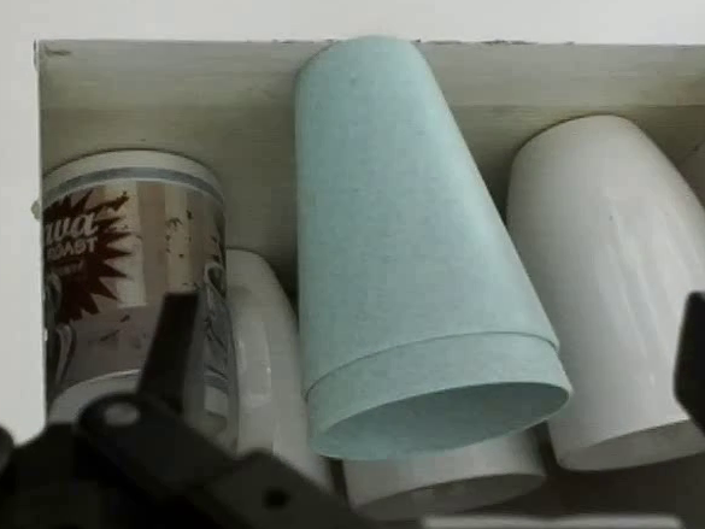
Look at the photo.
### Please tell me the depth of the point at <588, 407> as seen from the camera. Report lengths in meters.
The depth is 0.374 meters.

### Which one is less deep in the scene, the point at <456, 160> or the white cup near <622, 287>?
The point at <456, 160>, I think.

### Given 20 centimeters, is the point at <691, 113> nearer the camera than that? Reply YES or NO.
NO

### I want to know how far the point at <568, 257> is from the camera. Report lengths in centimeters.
Depth: 39.9 centimeters.

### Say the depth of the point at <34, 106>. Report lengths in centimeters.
Estimated at 29.1 centimeters.

